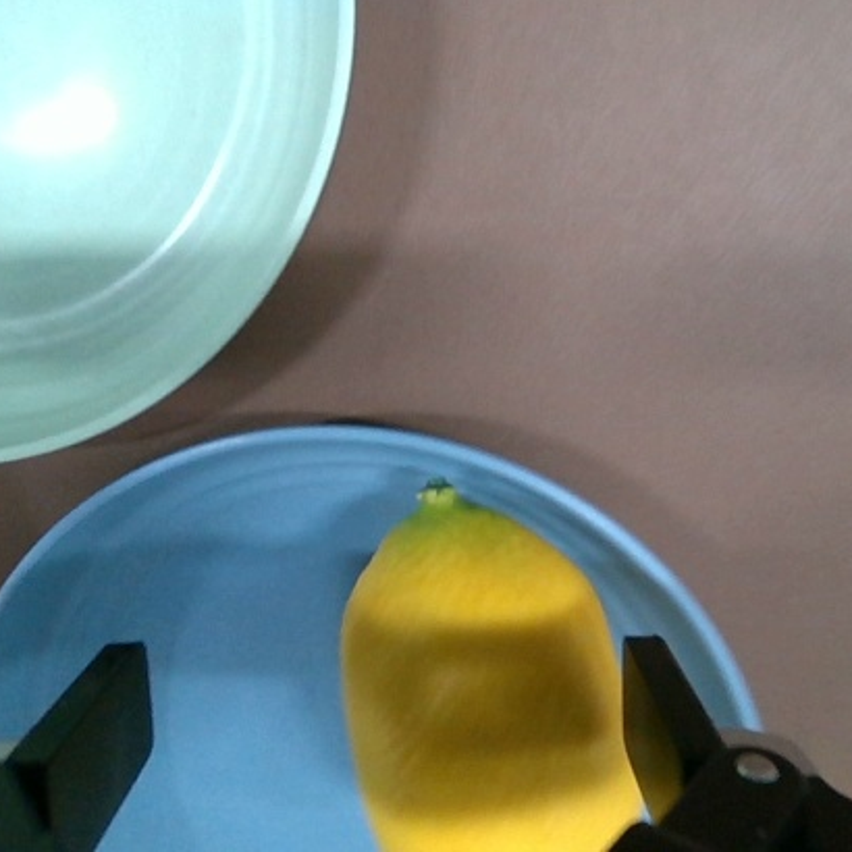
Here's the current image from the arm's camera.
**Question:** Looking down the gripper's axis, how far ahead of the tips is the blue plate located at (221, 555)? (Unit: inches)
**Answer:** 1.4in

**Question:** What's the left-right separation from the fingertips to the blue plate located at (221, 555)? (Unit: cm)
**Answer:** left by 4.3cm

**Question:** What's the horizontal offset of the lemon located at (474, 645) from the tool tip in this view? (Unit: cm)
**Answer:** right by 1.7cm

